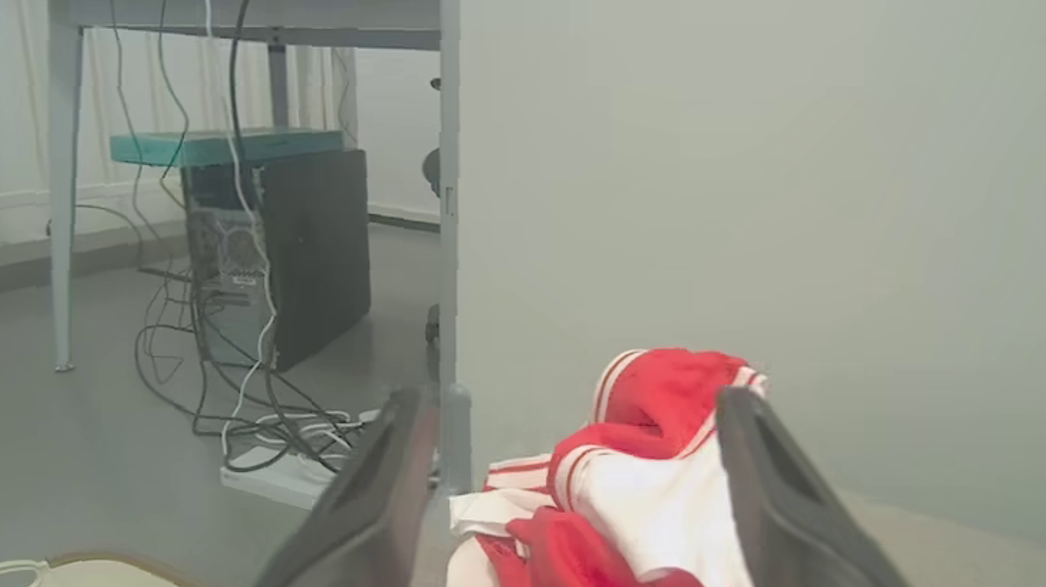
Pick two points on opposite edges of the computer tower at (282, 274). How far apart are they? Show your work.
Real size ≈ 44.1 cm
Opposite edges: (273, 160), (290, 366)
Apparent size = sqrt((290 - 273)^2 + (366 - 160)^2) = 207 px
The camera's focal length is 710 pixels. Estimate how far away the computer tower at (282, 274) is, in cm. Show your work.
Depth = focal length * real size / apparent size = 710 * 44.1 / 207 = 151.3 cm
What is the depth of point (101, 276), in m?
2.028
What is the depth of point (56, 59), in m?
1.229
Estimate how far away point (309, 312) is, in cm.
159.9
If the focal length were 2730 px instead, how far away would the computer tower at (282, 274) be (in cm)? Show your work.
Depth = focal length * real size / apparent size = 2730 * 44.1 / 207 = 581.6 cm
